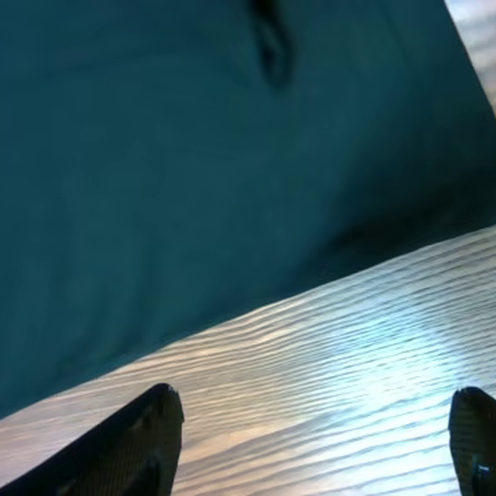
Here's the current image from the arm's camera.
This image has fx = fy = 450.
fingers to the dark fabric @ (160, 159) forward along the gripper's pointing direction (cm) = 13
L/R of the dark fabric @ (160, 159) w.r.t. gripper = left
